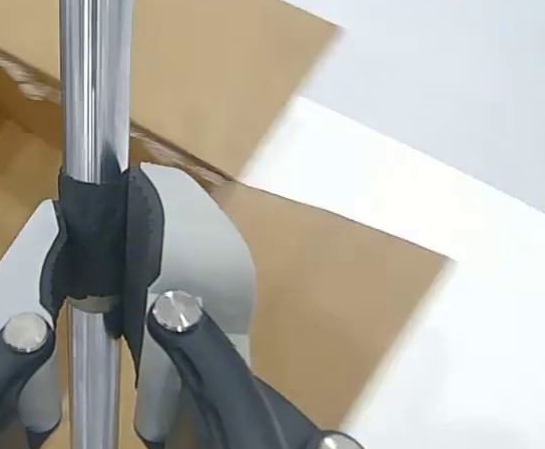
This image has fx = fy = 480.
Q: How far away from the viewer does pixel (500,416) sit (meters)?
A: about 0.425 m
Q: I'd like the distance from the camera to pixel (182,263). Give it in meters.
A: about 0.093 m
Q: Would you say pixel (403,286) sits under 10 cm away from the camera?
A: no
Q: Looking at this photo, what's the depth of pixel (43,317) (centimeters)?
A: about 8.4 cm
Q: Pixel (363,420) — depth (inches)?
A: about 16.4 in
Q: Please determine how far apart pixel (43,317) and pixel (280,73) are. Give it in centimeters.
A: about 25.8 cm
